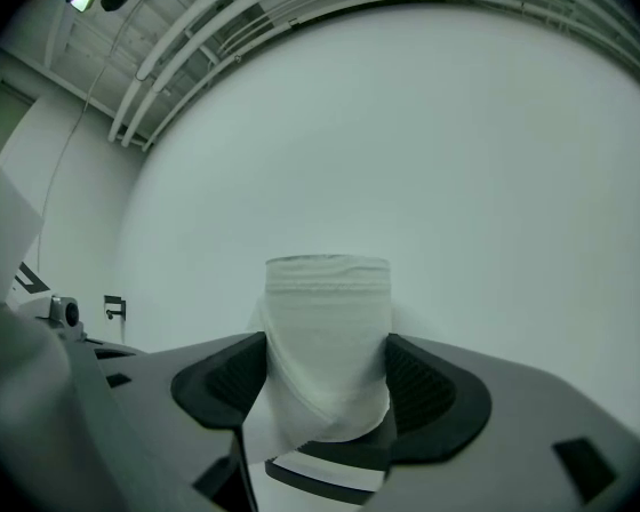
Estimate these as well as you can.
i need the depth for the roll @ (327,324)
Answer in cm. 7.8
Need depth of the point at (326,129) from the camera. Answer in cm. 20.6
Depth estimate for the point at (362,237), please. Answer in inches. 7.1
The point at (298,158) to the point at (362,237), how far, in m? 0.142
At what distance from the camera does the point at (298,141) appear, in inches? 8.7
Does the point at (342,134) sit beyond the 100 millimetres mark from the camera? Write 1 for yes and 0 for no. 1
